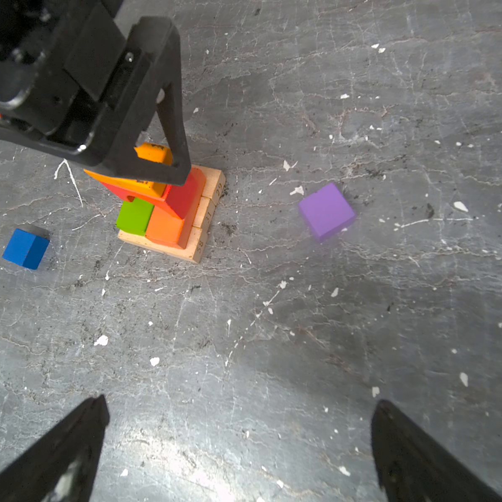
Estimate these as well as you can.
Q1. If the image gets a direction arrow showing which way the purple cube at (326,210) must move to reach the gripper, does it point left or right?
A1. left

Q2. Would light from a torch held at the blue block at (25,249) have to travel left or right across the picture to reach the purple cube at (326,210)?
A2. right

